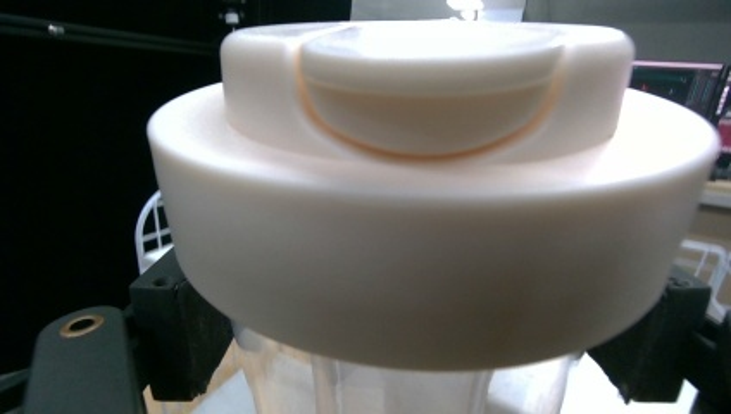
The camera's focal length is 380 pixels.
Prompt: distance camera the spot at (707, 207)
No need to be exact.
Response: approx. 53 in

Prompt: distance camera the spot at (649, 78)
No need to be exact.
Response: approx. 65 in

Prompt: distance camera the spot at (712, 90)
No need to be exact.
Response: approx. 61 in

